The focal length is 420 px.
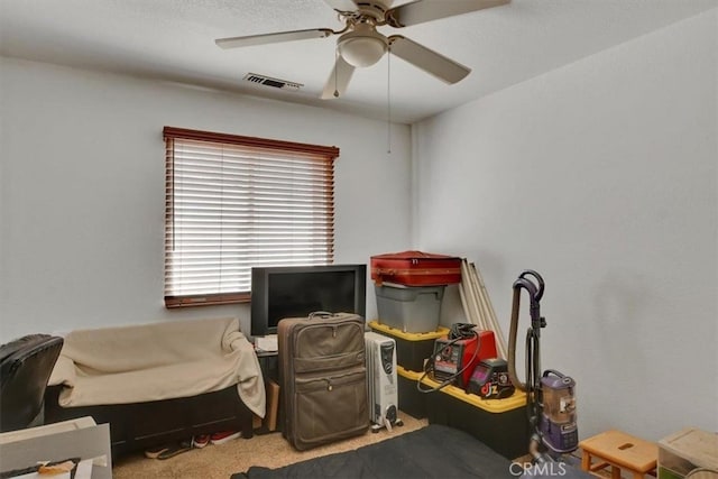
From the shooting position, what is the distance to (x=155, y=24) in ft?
7.18

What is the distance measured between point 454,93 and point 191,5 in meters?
1.97

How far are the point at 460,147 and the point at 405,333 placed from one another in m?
1.60

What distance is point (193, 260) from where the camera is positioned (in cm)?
308

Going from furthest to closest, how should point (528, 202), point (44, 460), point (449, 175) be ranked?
point (449, 175) → point (528, 202) → point (44, 460)

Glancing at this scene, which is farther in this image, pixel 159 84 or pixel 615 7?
pixel 159 84

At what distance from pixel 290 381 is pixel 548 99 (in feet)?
8.13

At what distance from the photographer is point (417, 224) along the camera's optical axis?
403cm

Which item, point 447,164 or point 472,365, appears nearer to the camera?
point 472,365

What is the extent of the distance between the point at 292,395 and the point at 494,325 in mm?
1558

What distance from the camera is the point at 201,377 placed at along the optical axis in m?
2.58

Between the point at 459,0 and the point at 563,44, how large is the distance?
1232 millimetres

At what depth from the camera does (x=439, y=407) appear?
9.19ft

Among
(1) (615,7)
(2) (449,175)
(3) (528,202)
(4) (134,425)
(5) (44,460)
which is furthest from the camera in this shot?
(2) (449,175)

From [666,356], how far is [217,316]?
2.82 meters

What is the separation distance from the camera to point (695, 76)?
210 cm

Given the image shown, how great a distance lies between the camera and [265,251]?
132 inches

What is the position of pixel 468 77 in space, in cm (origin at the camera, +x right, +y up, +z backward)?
(75, 111, -291)

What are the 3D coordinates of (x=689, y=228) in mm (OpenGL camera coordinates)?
(1657, 56, -2115)

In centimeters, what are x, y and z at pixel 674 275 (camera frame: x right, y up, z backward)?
(162, -18, -216)

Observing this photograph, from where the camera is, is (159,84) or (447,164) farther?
(447,164)

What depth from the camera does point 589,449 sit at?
6.85 feet

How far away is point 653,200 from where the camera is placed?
2.25 metres
